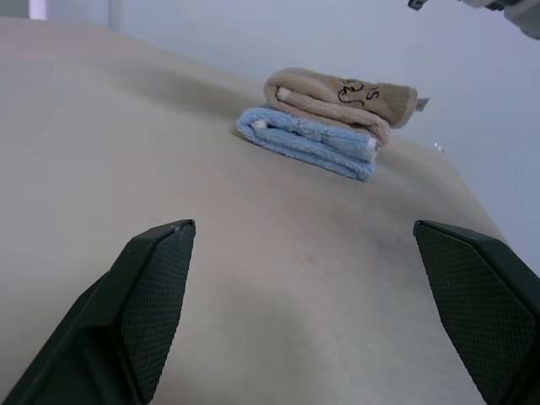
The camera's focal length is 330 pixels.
sensor-to-point at x=254, y=275 distance - 0.187 m.
larger camera distance the point at x=278, y=391 or the point at x=89, y=298 - The point at x=278, y=391.
straight-line distance the point at x=254, y=275 to the point at x=110, y=278 - 0.125 m.
distance from the point at x=324, y=319 to the point at x=278, y=391 - 0.053 m.
direct distance the point at x=89, y=298–the point at x=262, y=151 - 0.311 m.
depth reading for the point at x=311, y=321 - 0.171 m.
far object the point at x=324, y=319 vs the point at x=110, y=278 - The point at x=324, y=319.
camera range to the point at x=262, y=151 - 0.363 m.
